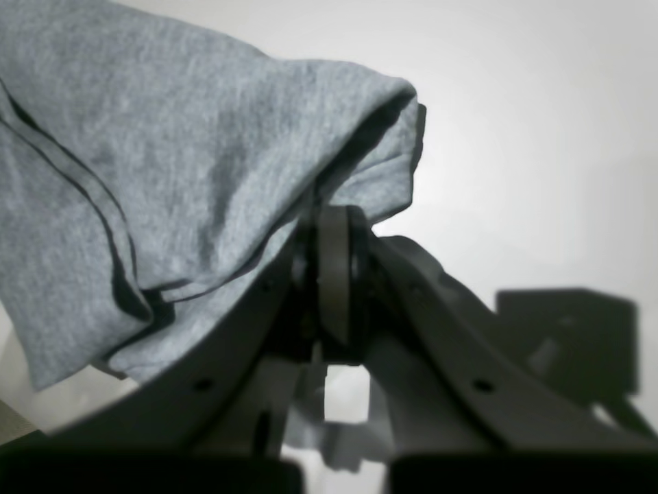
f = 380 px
Operator: Which lies at the greater depth: the spot at 141,69 or the spot at 519,52?
Options: the spot at 141,69 | the spot at 519,52
Robot: the spot at 141,69
Operator: In this picture, how far from the camera is the spot at 114,118?
Options: 7 inches | 13 inches
Robot: 7 inches
Operator: is the spot at 373,466 further away than 10 inches from cam
Options: Yes | No
Robot: No
Operator: depth from camera for the spot at 101,340
Options: 2 inches | 3 inches | 7 inches | 4 inches
Robot: 7 inches
Operator: does the spot at 249,237 sit further than 10 inches away from the lens
Options: No | Yes
Robot: No
Operator: Find the real distance, not the image one, between the spot at 519,52 and the spot at 249,237.
Options: 10 inches | 5 inches
Robot: 5 inches
Operator: Report the depth value at the spot at 397,91.
Options: 8 inches | 5 inches | 2 inches | 3 inches
Robot: 5 inches
